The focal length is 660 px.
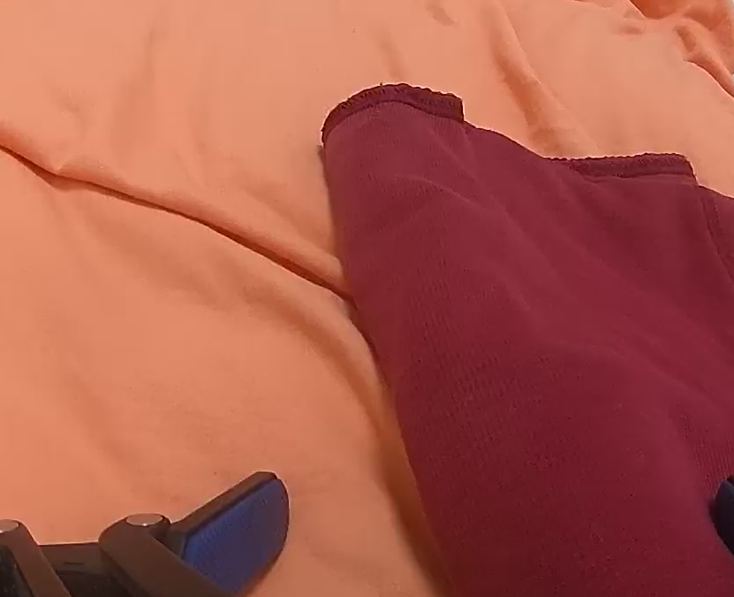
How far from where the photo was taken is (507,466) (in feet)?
0.427

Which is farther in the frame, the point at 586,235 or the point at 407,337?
the point at 586,235

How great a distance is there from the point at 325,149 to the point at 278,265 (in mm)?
58

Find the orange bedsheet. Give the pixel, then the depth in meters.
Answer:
(97,26), 0.271 meters

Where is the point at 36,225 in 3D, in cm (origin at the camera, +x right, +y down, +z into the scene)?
(-10.4, -2.3, 18.7)

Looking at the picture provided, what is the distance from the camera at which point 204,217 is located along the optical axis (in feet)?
0.677

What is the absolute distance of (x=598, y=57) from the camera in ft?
1.315

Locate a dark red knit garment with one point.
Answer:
(583, 336)

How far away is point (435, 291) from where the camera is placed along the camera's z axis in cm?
16.6

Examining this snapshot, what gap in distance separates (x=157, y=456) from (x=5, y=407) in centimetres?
4.2

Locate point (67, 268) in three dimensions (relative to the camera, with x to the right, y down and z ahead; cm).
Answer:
(-8.9, -0.9, 18.0)

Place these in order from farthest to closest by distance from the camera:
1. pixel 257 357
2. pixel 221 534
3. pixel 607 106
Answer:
pixel 607 106 > pixel 257 357 > pixel 221 534

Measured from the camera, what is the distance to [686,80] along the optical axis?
0.454m

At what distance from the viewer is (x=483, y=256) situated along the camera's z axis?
0.561 feet

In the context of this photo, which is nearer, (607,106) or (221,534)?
(221,534)

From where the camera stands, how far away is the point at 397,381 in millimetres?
161

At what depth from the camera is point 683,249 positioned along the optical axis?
8.99 inches

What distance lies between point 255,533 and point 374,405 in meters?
0.055

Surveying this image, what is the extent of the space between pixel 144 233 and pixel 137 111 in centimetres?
6.6
